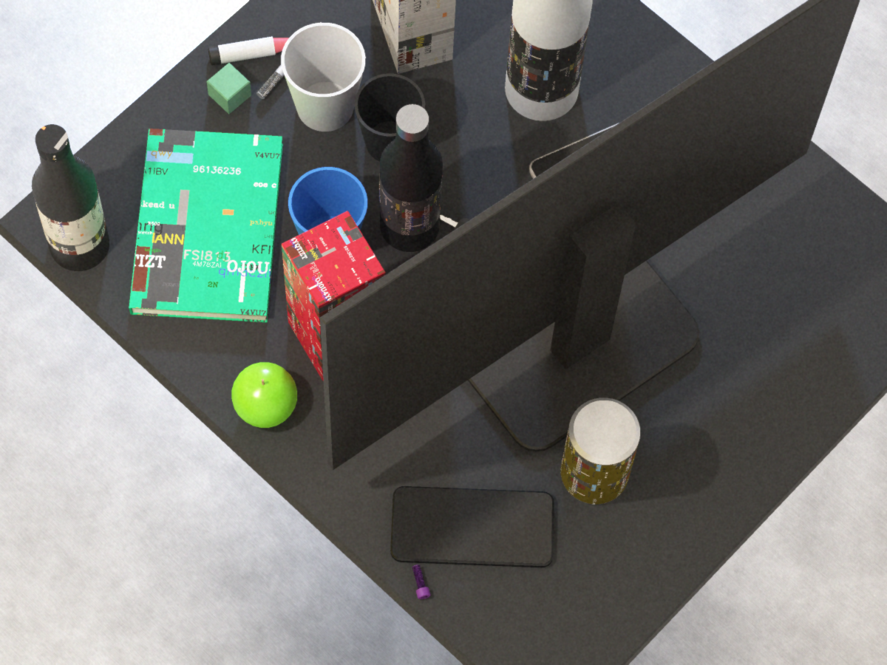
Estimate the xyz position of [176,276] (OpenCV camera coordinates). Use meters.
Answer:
(-0.263, -0.055, 2.476)

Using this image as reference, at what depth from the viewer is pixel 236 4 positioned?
11.900 ft

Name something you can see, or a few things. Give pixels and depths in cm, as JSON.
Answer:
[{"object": "cup", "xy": [383, 108], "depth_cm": 254.2}, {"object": "bottle", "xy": [410, 184], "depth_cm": 237.6}]

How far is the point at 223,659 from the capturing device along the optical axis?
3256 mm

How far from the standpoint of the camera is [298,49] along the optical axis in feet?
8.237

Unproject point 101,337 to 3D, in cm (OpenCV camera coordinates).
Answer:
(-46.6, 0.7, 342.4)

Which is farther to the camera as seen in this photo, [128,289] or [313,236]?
[128,289]

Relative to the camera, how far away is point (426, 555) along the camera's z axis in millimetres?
2382

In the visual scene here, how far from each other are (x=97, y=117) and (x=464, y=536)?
136.2 centimetres

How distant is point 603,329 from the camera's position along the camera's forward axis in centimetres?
242.5

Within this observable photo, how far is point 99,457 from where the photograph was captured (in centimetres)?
335.8

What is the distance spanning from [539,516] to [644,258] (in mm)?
268

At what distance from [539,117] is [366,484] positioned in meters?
0.430

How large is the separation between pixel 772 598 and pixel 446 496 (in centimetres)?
101.5

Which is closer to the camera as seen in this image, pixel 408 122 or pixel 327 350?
pixel 327 350

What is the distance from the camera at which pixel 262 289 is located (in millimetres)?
2473

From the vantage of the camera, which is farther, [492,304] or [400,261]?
[400,261]

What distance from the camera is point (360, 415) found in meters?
2.259
